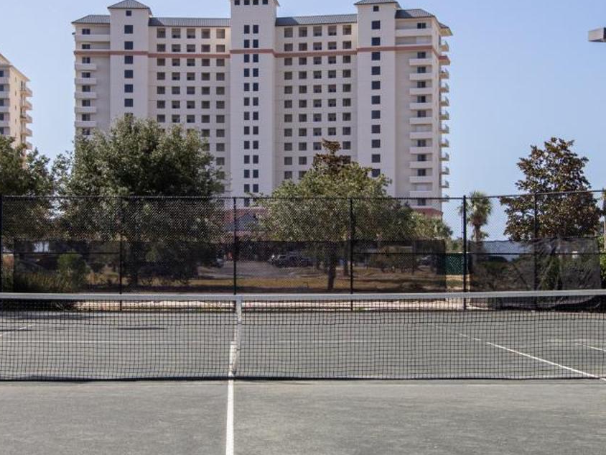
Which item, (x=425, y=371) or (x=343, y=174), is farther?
(x=343, y=174)

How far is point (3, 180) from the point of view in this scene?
49.6m

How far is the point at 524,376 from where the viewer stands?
14.9m

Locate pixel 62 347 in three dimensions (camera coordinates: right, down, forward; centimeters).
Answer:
(-409, 204, 1824)

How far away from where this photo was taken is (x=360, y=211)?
3989 cm

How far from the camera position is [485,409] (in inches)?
447

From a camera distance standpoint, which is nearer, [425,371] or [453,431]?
[453,431]

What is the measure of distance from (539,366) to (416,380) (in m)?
2.89

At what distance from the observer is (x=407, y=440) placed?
9.32 metres

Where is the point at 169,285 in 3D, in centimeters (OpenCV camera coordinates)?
(-373, 160, 2999)

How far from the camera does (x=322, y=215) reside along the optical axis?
39.8 meters

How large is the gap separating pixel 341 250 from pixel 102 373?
53.1 ft

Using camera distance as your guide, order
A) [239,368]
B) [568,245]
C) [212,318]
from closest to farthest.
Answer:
[239,368]
[212,318]
[568,245]

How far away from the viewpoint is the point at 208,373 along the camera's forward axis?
47.2 feet

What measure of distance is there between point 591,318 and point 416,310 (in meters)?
4.25

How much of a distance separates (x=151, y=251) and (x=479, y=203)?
9.85 meters

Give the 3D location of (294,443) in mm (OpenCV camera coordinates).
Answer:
(-82, 1791, 9096)

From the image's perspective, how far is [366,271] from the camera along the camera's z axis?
99.4ft

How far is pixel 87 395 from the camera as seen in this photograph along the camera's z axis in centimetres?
1212

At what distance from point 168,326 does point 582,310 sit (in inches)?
467

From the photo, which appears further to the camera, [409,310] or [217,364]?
[409,310]

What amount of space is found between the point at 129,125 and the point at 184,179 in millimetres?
3926

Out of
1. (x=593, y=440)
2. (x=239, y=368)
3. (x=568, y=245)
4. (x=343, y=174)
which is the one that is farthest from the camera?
(x=343, y=174)
